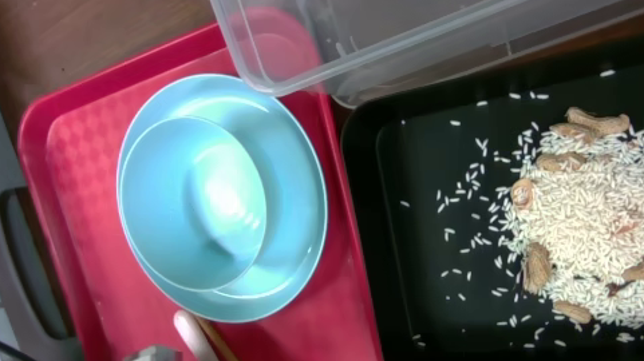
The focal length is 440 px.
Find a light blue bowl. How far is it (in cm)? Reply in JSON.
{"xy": [192, 197], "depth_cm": 34.6}
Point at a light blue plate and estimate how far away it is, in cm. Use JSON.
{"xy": [210, 96], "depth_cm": 31.7}
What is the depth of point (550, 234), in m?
0.271
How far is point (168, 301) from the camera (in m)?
0.379
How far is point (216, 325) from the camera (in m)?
0.367
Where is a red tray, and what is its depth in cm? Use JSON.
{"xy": [308, 352], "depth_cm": 34.5}
